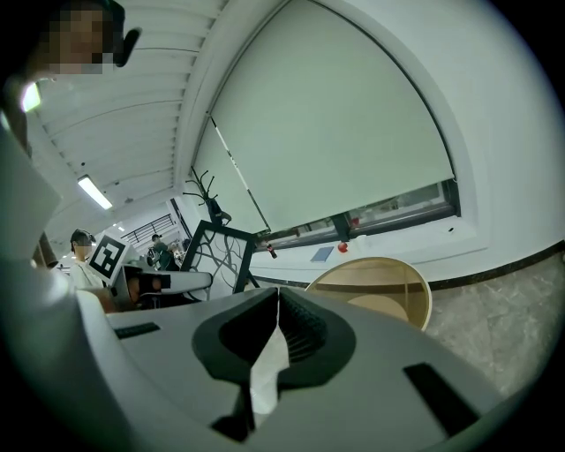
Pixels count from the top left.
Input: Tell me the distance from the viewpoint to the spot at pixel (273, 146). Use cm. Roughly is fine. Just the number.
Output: 108
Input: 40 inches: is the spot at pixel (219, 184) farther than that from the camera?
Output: yes
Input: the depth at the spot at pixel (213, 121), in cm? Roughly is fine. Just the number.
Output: 142
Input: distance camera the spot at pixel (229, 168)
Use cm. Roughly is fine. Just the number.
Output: 161
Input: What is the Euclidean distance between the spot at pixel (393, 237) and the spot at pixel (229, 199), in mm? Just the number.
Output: 2035
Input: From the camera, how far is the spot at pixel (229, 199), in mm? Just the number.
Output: 1948
